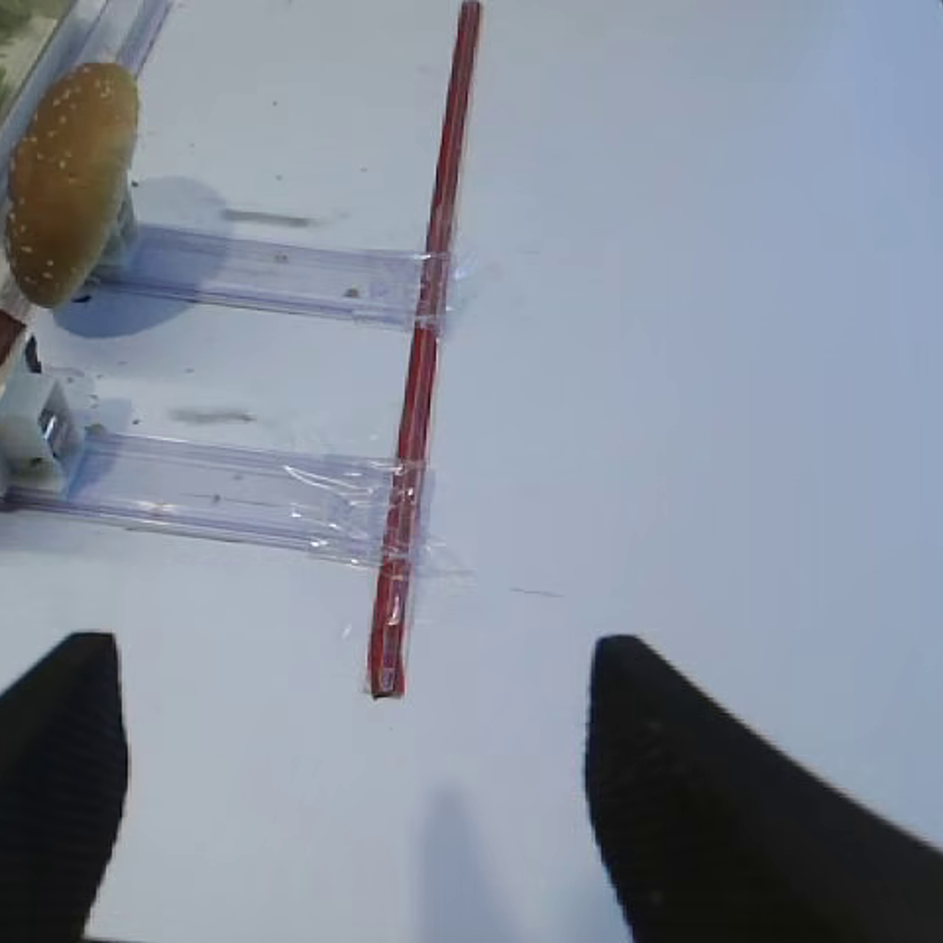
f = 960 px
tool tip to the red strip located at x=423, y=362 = 0.267 metres.
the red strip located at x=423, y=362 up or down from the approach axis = Down.
